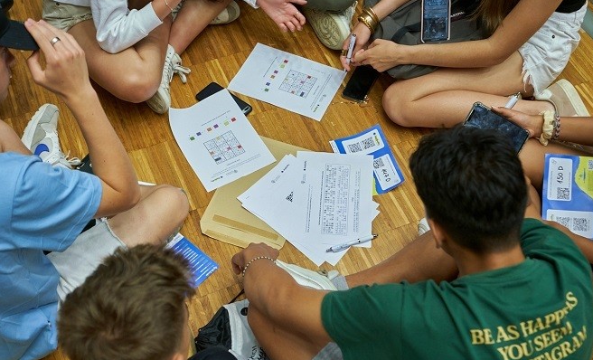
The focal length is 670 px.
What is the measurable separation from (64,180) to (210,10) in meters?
1.37

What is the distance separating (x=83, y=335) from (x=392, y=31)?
1783mm

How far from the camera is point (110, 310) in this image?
1.19 metres

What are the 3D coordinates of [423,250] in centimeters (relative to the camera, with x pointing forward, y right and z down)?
(195, 37, 20)

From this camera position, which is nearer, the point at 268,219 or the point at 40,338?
the point at 40,338

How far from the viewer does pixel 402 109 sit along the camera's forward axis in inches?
98.6

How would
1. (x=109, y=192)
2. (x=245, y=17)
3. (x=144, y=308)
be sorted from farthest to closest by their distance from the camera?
(x=245, y=17) > (x=109, y=192) > (x=144, y=308)

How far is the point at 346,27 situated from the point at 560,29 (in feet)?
2.64

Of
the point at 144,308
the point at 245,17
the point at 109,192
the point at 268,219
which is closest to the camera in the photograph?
the point at 144,308

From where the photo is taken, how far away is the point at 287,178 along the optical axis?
93.5 inches

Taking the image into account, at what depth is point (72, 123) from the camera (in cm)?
251

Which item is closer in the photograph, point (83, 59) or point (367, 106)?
point (83, 59)

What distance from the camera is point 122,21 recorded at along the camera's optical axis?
2327 millimetres

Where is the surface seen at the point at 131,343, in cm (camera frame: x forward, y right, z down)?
(117, -29, 29)

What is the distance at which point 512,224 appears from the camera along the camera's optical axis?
134 cm

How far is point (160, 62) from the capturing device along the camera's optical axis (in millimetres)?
2483

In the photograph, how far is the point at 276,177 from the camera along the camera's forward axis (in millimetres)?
2374

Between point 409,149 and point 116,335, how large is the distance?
159 cm

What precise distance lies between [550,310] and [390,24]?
4.98 ft

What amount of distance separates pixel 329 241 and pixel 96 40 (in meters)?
1.12

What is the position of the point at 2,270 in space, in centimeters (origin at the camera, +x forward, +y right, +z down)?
(155, -69, 21)

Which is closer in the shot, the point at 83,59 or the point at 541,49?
the point at 83,59

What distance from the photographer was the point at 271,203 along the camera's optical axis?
7.60ft
